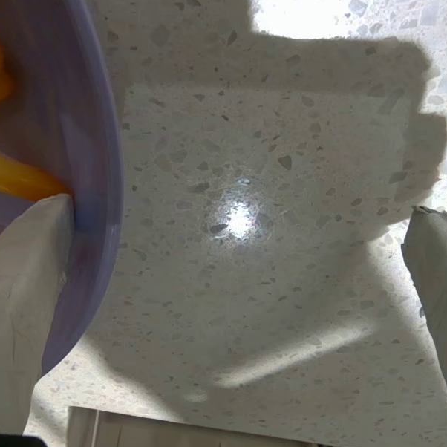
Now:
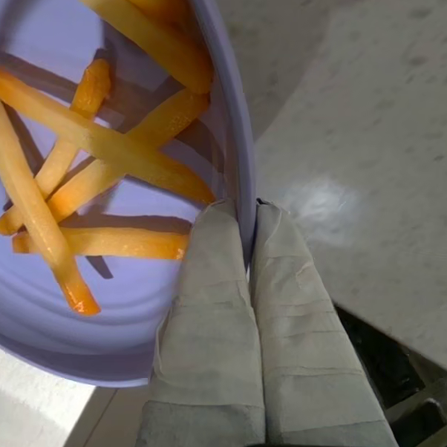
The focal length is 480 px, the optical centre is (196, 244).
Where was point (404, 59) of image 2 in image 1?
[206, 229]
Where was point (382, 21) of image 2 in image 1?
[167, 204]
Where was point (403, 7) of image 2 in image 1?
[182, 188]
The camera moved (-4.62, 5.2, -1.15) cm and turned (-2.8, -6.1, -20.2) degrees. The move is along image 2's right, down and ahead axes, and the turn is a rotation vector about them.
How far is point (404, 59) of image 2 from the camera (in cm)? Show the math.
In image 1: (206, 229)
Lens distortion: small
Corrected for the turn = (206, 229) rotated by (2.8, 6.1, 20.2) degrees = (265, 219)
Shift in y = 219 - 59 = 160 px
Pixels from centre = 219 - 244 = -25 px
Depth = (focal length * move down - pixels from centre * move ahead) / shift = (480 * 5.2 - (-25) * (-1.15)) / 160 = (2496 - 28.75) / 160 = 2467.25 / 160 = 15.4 cm
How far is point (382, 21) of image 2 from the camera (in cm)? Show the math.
In image 1: (167, 204)
Lens distortion: small
Corrected for the turn = (167, 204) rotated by (2.8, 6.1, 20.2) degrees = (237, 182)
Shift in y = 182 - 21 = 161 px
Pixels from centre = 182 - 244 = -62 px
Depth = (focal length * move down - pixels from centre * move ahead) / shift = (480 * 5.2 - (-62) * (-1.15)) / 161 = (2496 - 71.3) / 161 = 2424.7 / 161 = 15.1 cm
